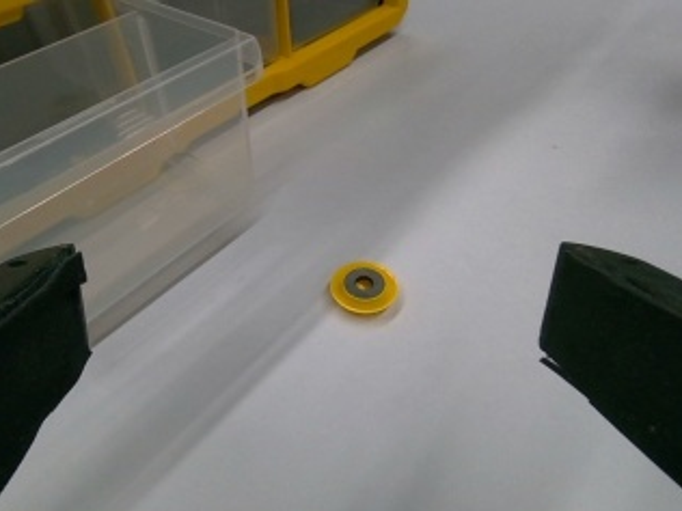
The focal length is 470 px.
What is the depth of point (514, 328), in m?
0.193
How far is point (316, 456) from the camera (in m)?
0.163
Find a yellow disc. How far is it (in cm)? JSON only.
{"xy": [365, 285], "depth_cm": 21.1}
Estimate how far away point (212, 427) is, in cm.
17.3
